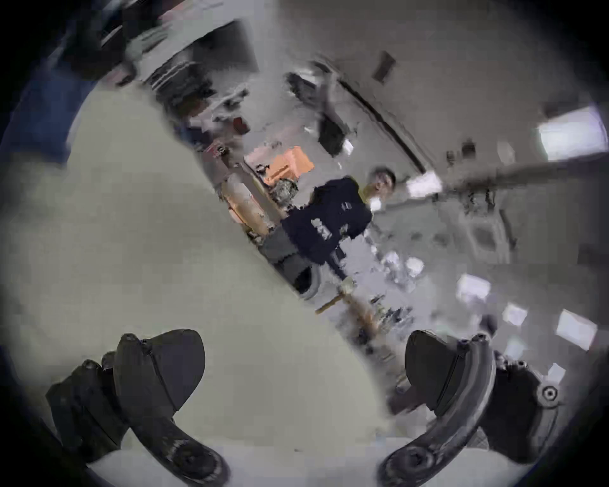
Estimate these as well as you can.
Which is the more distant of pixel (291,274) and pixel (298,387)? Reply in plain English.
Between pixel (291,274) and pixel (298,387), the more distant from the lens is pixel (291,274).

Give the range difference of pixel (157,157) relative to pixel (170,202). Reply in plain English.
The depth of pixel (157,157) exceeds that of pixel (170,202) by 7.3 centimetres.

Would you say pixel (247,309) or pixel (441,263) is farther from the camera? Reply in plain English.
When pixel (247,309) and pixel (441,263) are compared by camera distance, the farther is pixel (441,263).

